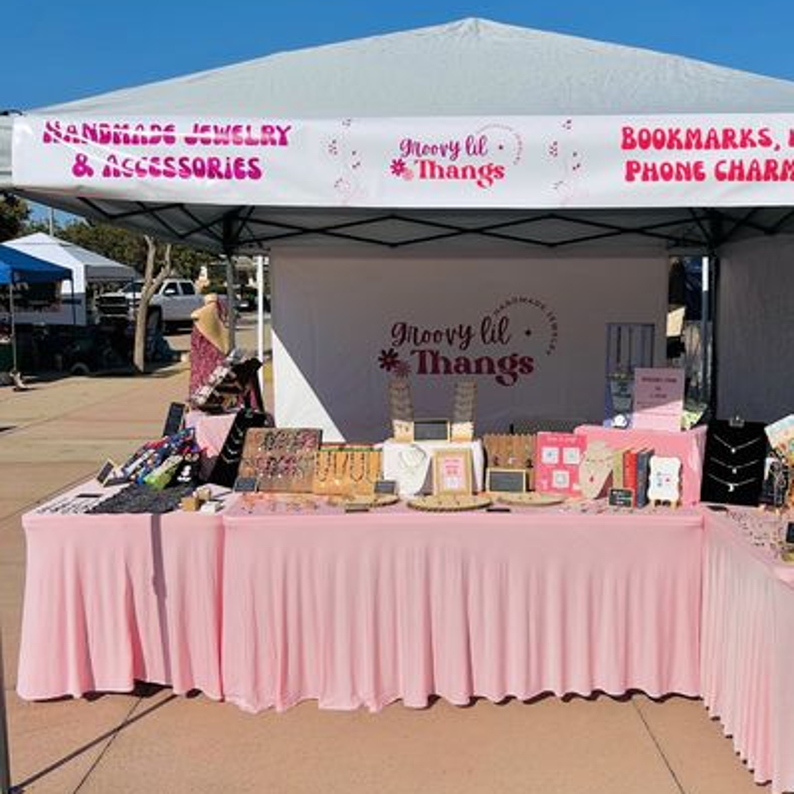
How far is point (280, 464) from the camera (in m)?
3.982
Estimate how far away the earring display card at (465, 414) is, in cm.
416.0
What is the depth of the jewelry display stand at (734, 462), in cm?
374.6
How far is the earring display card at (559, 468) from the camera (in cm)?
390.0
